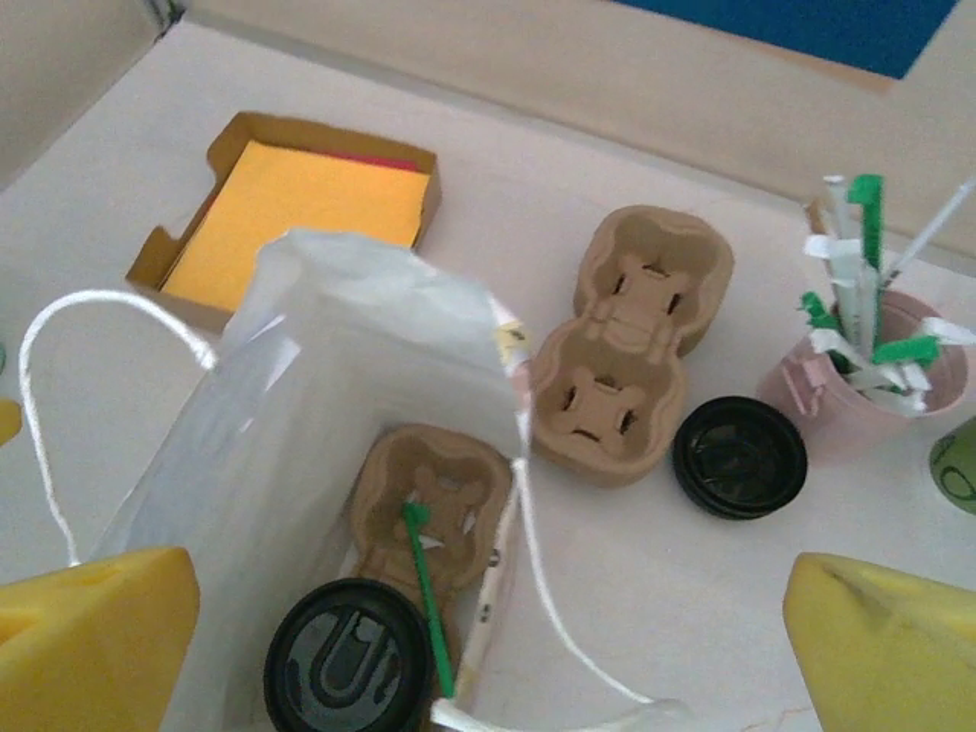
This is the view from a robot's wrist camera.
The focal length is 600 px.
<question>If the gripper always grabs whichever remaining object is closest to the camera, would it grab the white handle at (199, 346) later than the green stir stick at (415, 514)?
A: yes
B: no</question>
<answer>B</answer>
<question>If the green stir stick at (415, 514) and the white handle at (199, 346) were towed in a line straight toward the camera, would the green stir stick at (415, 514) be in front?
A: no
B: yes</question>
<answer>A</answer>
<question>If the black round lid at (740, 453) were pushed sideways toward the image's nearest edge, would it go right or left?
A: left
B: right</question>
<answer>B</answer>
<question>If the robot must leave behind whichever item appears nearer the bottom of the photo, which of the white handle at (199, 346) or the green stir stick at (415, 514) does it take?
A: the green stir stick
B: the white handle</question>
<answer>B</answer>
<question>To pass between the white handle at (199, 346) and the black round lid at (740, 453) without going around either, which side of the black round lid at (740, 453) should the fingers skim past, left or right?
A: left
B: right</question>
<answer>A</answer>
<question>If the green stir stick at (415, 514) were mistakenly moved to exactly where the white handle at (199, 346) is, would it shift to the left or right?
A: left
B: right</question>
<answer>A</answer>
